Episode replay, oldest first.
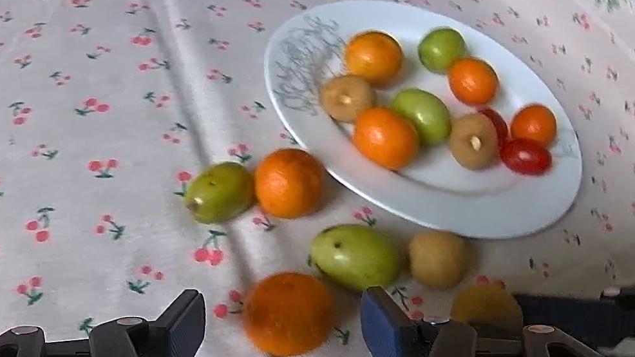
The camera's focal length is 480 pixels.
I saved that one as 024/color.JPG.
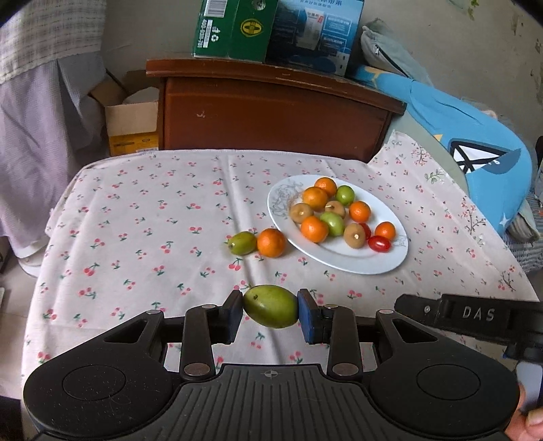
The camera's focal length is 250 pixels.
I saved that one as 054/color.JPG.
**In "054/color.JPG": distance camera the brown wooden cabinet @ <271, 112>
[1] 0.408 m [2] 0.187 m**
[1]

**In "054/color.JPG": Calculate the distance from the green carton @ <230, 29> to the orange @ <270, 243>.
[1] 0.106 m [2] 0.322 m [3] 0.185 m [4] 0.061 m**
[2]

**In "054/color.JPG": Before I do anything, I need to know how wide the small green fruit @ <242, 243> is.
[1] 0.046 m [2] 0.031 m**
[2]

